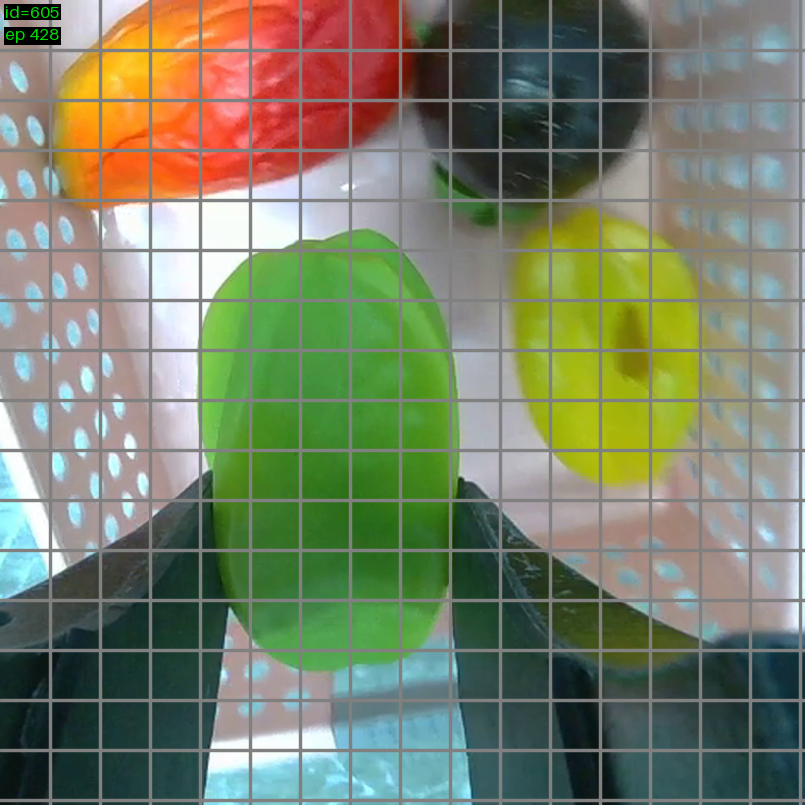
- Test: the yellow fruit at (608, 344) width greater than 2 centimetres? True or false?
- True
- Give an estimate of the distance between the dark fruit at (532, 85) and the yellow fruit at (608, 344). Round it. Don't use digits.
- Eight centimetres
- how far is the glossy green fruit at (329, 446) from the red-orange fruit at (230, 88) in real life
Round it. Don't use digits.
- Eleven centimetres
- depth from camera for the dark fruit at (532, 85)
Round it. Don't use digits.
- Eighteen centimetres
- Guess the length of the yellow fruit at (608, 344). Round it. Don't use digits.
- Nine centimetres
